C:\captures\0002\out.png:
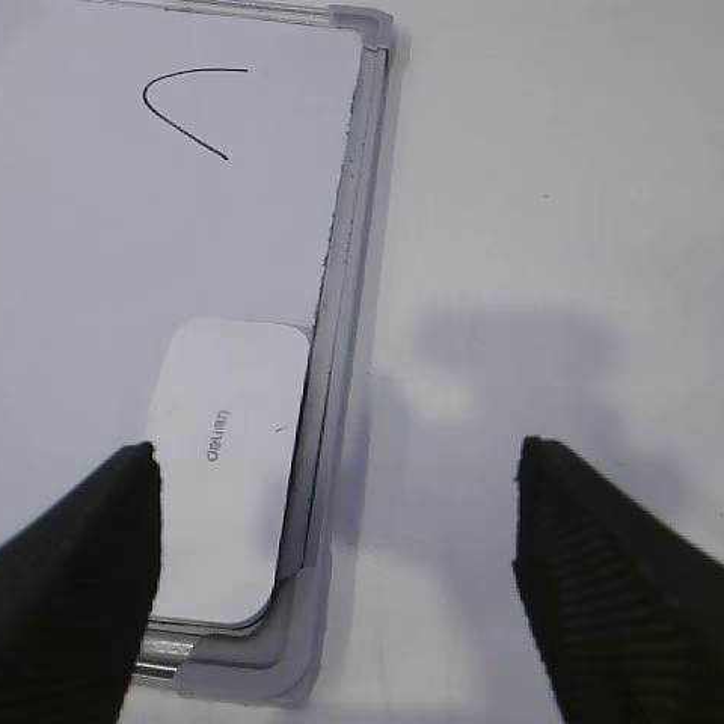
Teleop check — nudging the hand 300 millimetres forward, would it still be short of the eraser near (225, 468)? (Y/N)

N

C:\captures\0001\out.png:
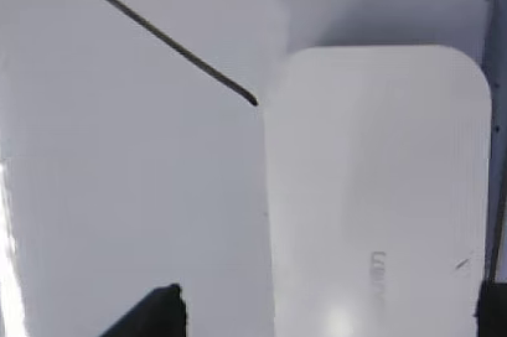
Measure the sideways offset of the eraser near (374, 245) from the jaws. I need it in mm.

15 millimetres right

